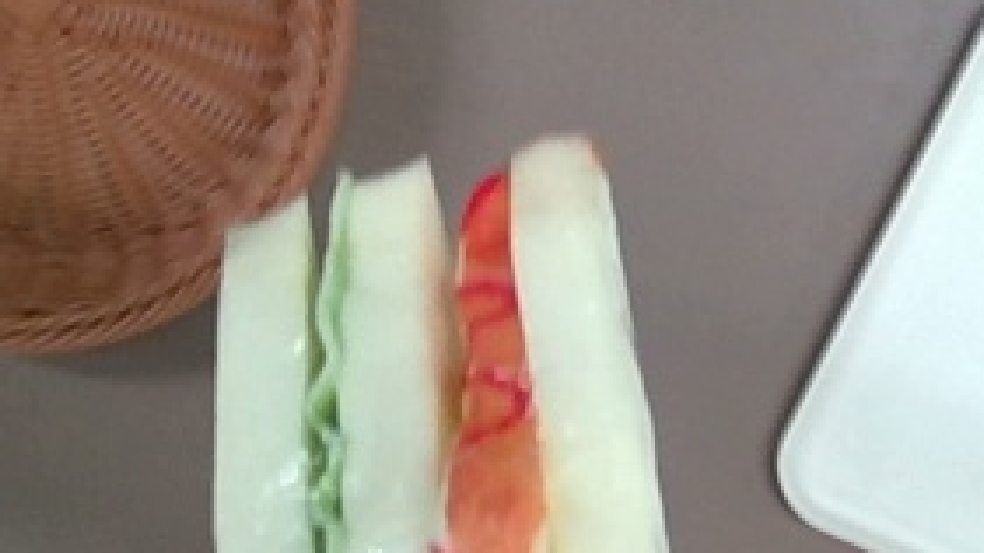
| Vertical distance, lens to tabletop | 60.8 cm |
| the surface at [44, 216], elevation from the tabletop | 1.7 cm |
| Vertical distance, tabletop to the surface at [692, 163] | 0.0 cm |
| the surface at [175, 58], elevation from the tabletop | 1.9 cm |
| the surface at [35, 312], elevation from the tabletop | 4.6 cm |
